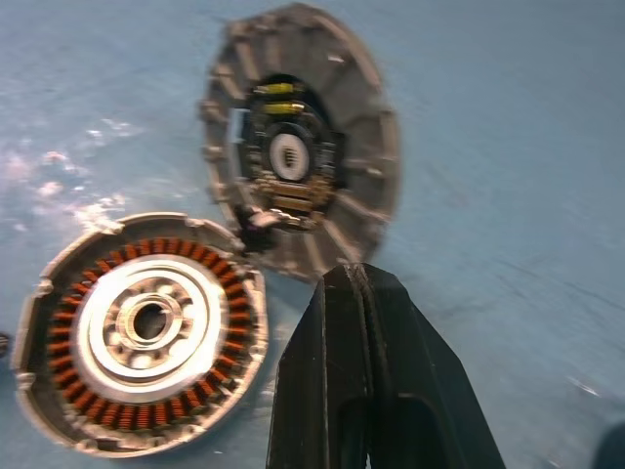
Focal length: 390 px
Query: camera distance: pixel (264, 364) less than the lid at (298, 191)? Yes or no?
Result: no
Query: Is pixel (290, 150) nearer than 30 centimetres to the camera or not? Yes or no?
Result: yes
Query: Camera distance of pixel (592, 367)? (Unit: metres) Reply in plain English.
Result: The distance between the lens and pixel (592, 367) is 0.185 metres.
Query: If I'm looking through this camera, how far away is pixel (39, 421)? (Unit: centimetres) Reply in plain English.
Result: Pixel (39, 421) lies at roughly 13.1 centimetres from the camera.
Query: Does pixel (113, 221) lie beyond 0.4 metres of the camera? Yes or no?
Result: no
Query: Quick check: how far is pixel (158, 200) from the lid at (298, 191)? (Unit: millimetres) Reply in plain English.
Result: Between pixel (158, 200) and the lid at (298, 191), the distance is 116 millimetres.
